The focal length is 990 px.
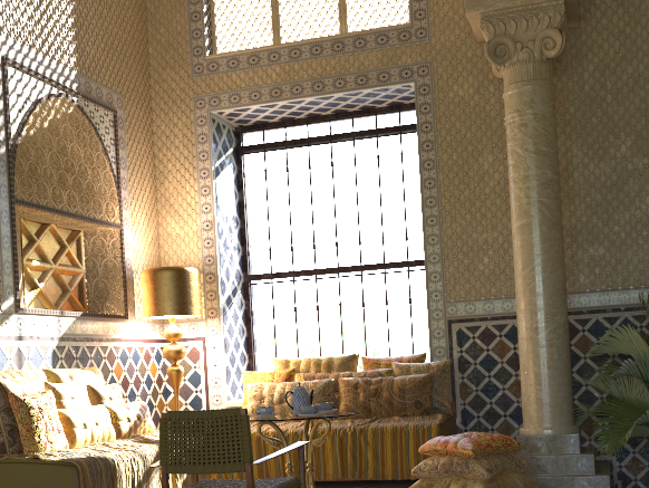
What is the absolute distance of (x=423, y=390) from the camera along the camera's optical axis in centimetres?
1169

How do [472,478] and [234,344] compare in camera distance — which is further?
[234,344]

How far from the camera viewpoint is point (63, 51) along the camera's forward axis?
1171 cm

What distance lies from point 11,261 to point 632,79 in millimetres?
7459

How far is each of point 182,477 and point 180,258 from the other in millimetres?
3876

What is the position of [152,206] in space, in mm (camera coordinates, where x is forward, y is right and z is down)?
(13569, -2352, -510)

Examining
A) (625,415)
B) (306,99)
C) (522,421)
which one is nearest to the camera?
(625,415)

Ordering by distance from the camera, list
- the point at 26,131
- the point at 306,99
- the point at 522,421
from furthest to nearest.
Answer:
the point at 306,99 > the point at 522,421 > the point at 26,131

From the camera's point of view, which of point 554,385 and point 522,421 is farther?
point 522,421

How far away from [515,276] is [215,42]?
17.8ft

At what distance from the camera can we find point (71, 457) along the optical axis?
28.7 feet

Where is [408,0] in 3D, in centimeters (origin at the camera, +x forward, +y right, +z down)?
(1325, 108, -311)

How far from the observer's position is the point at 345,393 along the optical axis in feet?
39.1

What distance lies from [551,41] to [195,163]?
4932 millimetres

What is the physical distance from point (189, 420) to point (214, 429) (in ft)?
0.63

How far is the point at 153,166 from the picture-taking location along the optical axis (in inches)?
541

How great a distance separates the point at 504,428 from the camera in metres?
12.1

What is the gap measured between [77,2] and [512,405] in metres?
7.17

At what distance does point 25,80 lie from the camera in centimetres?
1086

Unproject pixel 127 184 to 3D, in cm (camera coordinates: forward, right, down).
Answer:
(1292, -255, -76)

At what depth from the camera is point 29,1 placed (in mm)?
11134

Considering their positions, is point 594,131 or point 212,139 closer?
point 594,131

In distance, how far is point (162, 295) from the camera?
12.3 m
